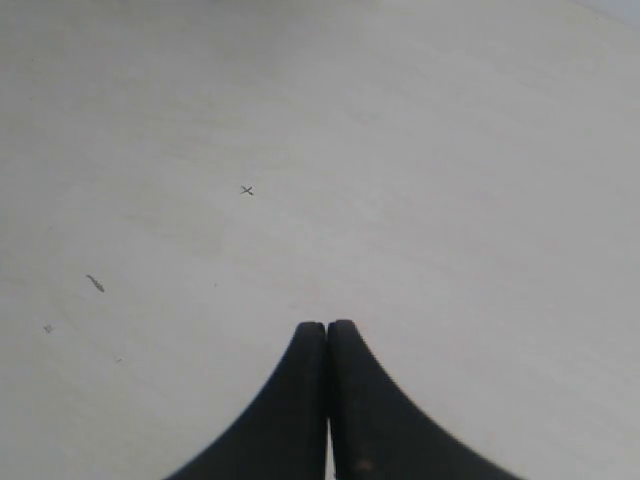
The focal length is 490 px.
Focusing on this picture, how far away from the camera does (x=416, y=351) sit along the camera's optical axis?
0.277 metres

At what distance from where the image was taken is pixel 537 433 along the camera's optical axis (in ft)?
0.863

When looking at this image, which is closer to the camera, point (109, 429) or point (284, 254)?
point (109, 429)

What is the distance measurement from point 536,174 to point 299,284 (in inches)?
7.80

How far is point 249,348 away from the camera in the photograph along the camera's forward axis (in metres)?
0.265

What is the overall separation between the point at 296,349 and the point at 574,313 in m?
0.262

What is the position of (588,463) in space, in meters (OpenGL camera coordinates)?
(0.140, -0.126, -0.258)

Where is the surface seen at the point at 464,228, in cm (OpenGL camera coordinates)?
(9.7, -0.5, -32.7)

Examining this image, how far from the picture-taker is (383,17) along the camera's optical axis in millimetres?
435

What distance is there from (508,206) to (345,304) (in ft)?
0.463

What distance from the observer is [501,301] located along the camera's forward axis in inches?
11.89

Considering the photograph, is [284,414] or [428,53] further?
[428,53]

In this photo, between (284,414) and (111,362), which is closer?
(284,414)

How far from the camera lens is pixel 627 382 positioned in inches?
11.24

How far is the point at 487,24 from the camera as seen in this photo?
0.451 m

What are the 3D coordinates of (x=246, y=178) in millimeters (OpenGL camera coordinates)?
(-48, 28, -324)

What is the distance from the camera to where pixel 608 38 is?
46.7 centimetres

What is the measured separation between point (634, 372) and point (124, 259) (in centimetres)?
30.2

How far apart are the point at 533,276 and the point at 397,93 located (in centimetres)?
17.0

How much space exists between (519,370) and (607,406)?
51 mm

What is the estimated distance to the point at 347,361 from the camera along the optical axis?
9.5cm

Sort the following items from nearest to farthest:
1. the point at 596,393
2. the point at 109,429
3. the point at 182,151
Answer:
the point at 109,429 → the point at 596,393 → the point at 182,151

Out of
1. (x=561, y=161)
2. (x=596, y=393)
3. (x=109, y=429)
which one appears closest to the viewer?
(x=109, y=429)
